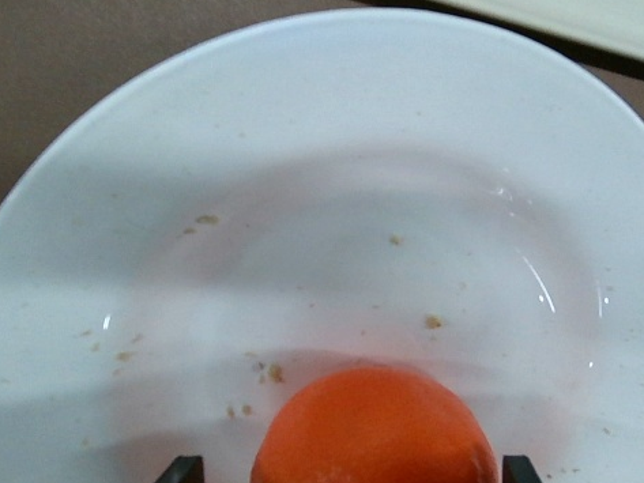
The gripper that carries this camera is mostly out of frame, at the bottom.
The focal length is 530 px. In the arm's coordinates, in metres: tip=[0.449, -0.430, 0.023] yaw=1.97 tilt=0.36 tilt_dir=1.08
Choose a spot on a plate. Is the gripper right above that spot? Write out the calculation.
Plate: pixel (357, 168)
Where the gripper would land: (354, 469)
Error right in the picture ~ 0.009 m
Error up in the picture ~ 0.088 m
Picture right, in the arm's axes = (cos(yaw), sin(yaw)) = (cos(1.97), sin(1.97)) = (-0.389, 0.921)
Picture up, in the arm's axes = (-sin(yaw), cos(yaw)) = (-0.921, -0.389)
Move = error right * picture right + error up * picture up = 0.009 * (-0.389, 0.921) + 0.088 * (-0.921, -0.389) = (-0.085, -0.026) m
New position = tip + move = (0.449, -0.430) + (-0.085, -0.026) = (0.364, -0.456) m
Distance to move = sqrt((-0.085)**2 + (-0.026)**2) = 0.089 m
Lined up (within 0.02 m)? 0.089 >= 0.02, so no
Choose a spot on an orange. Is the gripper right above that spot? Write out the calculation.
Orange: pixel (372, 475)
Where the gripper would land: (354, 469)
Error right in the picture ~ 0.000 m
Error up in the picture ~ 0.022 m
Picture right, in the arm's axes = (cos(yaw), sin(yaw)) = (cos(1.97), sin(1.97)) = (-0.389, 0.921)
Picture up, in the arm's axes = (-sin(yaw), cos(yaw)) = (-0.921, -0.389)
Move = error right * picture right + error up * picture up = 0.000 * (-0.389, 0.921) + 0.022 * (-0.921, -0.389) = (-0.020, -0.009) m
New position = tip + move = (0.449, -0.430) + (-0.020, -0.009) = (0.429, -0.439) m
Distance to move = sqrt((-0.020)**2 + (-0.009)**2) = 0.022 m
Lined up (within 0.02 m)? 0.022 >= 0.02, so no
